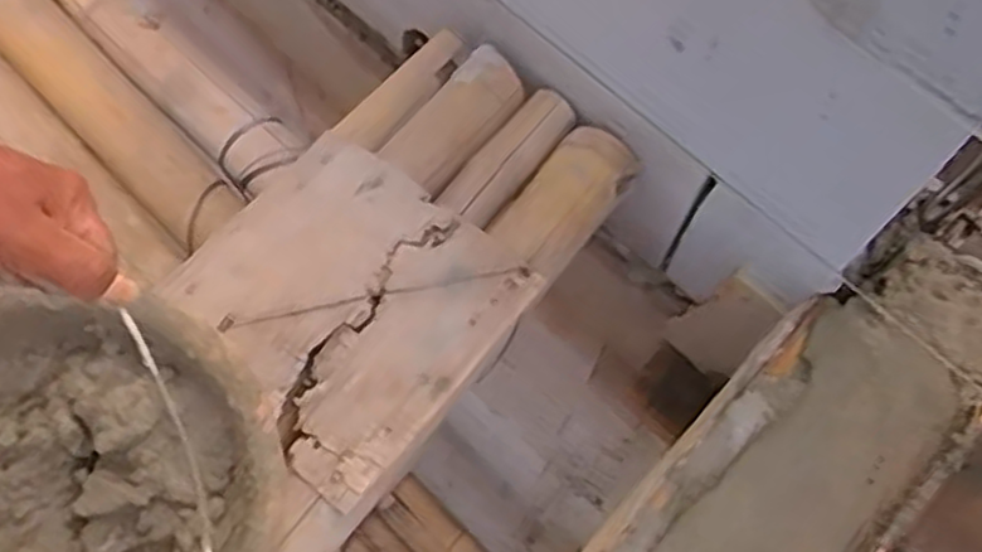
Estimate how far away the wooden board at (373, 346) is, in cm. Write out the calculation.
Opposite edges: (504, 245), (297, 475)
Physical span ≈ 23.6 cm
Span in pixels = √((504 - 297)² + (475 - 245)²) = 309 px
Focal length ≈ 910 px
Depth = focal length × physical span / span in pixels = 910 × 23.6 / 309 = 69.5 cm
